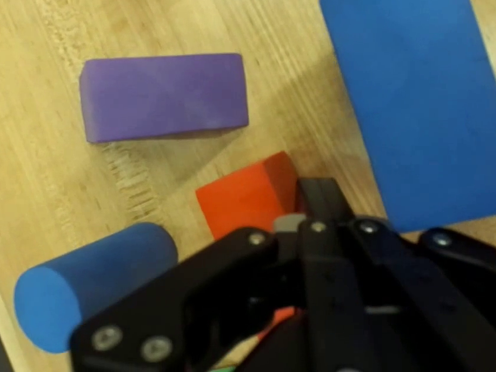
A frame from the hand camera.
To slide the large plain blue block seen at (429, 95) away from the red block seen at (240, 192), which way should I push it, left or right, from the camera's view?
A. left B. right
B
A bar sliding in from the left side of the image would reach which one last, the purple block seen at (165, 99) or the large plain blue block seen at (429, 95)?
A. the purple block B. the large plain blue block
B
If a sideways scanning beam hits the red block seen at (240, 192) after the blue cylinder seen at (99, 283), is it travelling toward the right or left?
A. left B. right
B
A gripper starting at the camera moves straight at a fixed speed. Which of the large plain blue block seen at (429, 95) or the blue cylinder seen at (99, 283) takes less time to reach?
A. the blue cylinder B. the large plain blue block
B
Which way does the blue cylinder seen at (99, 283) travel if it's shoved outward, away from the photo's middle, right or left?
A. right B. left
B
